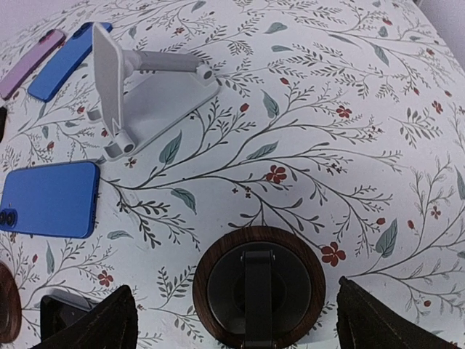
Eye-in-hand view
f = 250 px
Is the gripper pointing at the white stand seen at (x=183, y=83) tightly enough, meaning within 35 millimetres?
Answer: no
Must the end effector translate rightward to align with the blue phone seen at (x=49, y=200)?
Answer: no
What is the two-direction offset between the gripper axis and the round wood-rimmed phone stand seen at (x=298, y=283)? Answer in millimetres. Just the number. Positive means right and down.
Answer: (41, 41)
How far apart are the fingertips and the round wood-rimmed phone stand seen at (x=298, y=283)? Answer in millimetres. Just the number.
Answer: 71
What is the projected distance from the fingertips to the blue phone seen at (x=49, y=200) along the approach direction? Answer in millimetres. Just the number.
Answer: 101
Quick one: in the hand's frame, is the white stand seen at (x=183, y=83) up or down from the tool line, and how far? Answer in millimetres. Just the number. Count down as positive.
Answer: -69
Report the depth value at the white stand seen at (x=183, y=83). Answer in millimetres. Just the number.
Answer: 220
